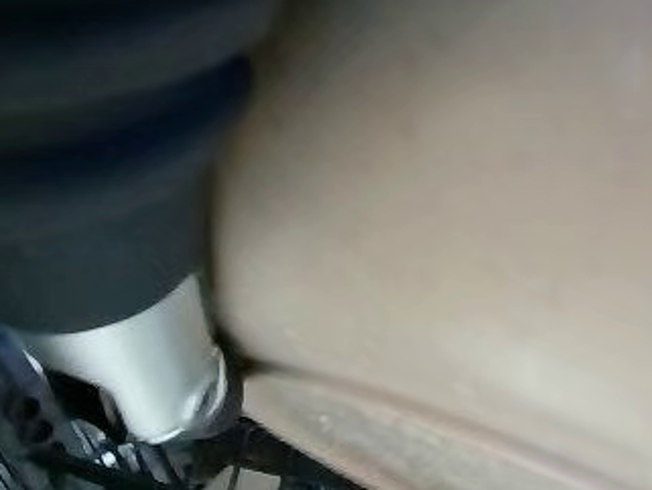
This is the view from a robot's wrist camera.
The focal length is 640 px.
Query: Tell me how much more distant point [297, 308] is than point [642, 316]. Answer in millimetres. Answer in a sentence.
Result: Along the optical axis, point [297, 308] lies beyond point [642, 316] by 21 mm.
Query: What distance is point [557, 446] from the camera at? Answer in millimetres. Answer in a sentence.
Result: Point [557, 446] is at a depth of 78 mm.
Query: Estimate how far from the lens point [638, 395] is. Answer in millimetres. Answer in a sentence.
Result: Point [638, 395] sits 70 mm from the camera.
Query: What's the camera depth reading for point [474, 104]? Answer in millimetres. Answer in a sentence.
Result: The distance between the lens and point [474, 104] is 77 mm.
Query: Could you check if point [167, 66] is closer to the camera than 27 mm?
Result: No.
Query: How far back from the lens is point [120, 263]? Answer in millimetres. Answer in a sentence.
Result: From the viewpoint of this photo, point [120, 263] is 81 mm away.
